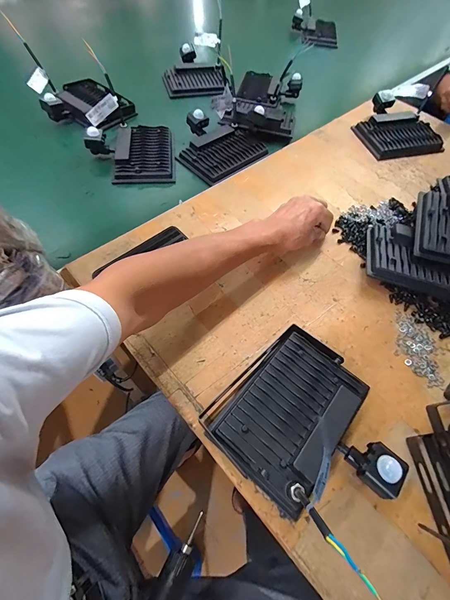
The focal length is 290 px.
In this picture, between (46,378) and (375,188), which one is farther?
(375,188)

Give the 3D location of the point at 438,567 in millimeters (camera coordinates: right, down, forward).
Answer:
(215, 269, 288)

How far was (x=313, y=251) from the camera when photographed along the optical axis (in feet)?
1.644

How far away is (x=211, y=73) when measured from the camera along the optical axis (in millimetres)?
826

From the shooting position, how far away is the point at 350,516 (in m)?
0.312

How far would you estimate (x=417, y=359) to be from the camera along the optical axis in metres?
0.409

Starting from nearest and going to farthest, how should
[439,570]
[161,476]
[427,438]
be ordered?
[439,570]
[427,438]
[161,476]

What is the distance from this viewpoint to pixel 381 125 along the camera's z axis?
0.681 m

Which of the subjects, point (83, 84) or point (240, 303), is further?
point (83, 84)

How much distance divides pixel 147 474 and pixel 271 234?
467mm

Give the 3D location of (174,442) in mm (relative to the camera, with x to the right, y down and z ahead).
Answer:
(-98, 278, 558)

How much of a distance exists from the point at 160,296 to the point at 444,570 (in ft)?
1.316

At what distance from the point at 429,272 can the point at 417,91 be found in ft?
1.822

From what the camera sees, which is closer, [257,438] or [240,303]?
[257,438]

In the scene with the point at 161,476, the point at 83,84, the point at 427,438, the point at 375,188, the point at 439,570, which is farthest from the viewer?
the point at 83,84

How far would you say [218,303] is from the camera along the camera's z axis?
0.435 metres

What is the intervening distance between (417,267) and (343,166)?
30.9 centimetres

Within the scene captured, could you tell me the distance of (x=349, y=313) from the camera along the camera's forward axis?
1.431 ft

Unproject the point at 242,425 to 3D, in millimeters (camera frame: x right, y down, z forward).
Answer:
(21, 143, 327)

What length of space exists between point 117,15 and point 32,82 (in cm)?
99.9

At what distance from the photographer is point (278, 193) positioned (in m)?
0.568

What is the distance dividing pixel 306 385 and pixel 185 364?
157 millimetres

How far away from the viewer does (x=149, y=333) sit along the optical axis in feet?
1.314
